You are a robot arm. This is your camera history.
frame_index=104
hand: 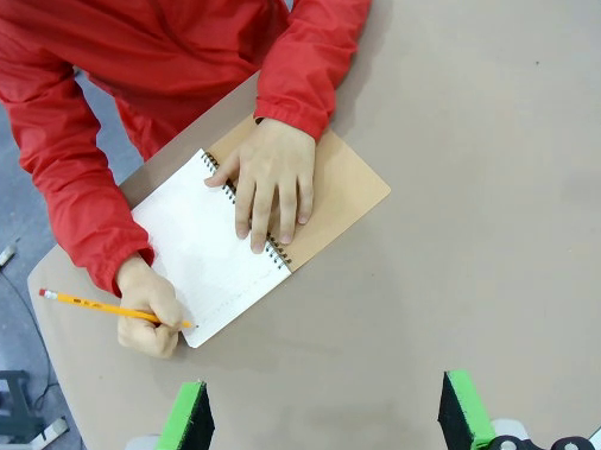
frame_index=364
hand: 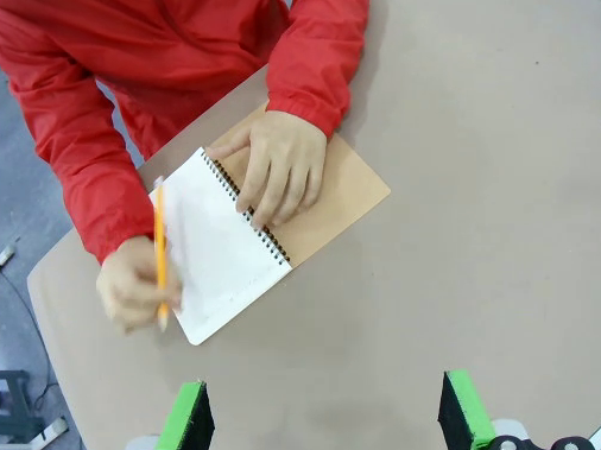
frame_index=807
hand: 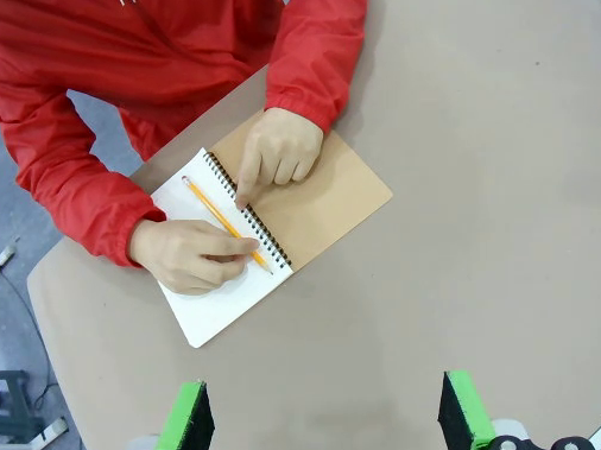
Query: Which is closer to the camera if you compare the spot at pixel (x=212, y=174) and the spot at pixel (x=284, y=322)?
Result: spot at pixel (x=284, y=322)
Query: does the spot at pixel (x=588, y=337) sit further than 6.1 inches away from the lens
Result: yes
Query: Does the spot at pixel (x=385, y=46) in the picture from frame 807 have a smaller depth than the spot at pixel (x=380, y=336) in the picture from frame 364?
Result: no
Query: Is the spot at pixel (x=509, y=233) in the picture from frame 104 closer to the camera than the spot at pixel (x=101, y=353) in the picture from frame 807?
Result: yes
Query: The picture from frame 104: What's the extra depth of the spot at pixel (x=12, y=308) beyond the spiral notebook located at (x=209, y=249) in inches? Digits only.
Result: 47.9
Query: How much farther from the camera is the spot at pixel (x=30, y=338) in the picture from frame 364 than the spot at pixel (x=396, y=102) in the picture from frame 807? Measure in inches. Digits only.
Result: 43.9
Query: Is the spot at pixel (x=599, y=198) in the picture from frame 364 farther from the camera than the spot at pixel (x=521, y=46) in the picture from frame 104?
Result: no
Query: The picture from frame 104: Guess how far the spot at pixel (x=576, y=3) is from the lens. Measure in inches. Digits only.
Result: 18.4
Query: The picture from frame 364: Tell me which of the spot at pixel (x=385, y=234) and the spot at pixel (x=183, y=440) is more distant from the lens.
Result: spot at pixel (x=385, y=234)
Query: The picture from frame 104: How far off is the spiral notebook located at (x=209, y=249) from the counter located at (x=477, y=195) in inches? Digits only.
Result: 12.0
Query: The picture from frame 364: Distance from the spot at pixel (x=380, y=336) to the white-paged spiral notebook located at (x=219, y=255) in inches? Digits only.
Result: 8.0
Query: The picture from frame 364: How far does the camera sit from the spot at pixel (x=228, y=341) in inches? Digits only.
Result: 17.8
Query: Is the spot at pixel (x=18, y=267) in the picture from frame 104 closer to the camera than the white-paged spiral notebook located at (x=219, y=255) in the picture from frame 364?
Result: no
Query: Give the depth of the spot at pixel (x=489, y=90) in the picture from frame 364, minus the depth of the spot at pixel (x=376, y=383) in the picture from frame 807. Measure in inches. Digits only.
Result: 2.7
